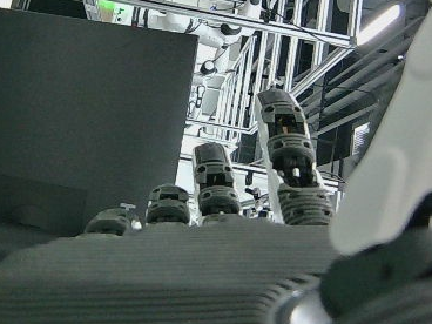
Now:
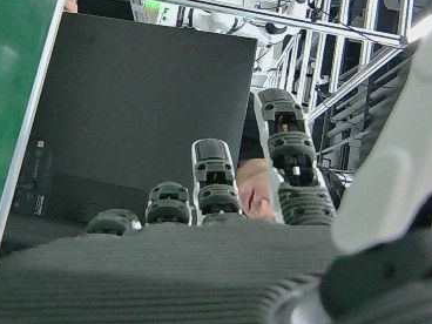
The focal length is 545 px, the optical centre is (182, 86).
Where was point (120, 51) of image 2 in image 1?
[61, 47]
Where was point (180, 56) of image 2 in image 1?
[123, 53]
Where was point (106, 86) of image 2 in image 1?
[46, 83]
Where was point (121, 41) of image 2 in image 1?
[62, 38]
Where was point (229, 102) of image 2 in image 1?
[173, 99]
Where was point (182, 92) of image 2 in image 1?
[125, 89]
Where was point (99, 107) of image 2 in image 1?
[39, 105]
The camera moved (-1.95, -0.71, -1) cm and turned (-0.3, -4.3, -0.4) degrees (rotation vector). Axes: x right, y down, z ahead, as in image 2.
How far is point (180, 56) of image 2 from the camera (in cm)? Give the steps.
Match in image 1: (123, 53)
Lens distortion: small
With the camera's turn undone = (123, 53) rotated by (0.3, 4.3, 0.4) degrees = (164, 50)
Shift in x = 164 − 180 = -16 px
Pixels from centre = 164 − 182 = -18 px
Depth = (focal length × move right − pixels from centre × move ahead) / shift = (545 × (-1.95) − (-18) × (-1)) / (-16) = (-1062.75 − 18) / (-16) = -1080.75 / (-16) = 67.5 cm
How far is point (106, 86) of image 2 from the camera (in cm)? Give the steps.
Match in image 1: (46, 83)
Lens distortion: small
With the camera's turn undone = (46, 83) rotated by (0.3, 4.3, 0.4) degrees = (89, 79)
Shift in x = 89 − 106 = -17 px
Pixels from centre = 89 − 182 = -93 px
Depth = (focal length × move right − pixels from centre × move ahead) / shift = (545 × (-1.95) − (-93) × (-1)) / (-17) = (-1062.75 − 93) / (-17) = -1155.75 / (-17) = 68.0 cm
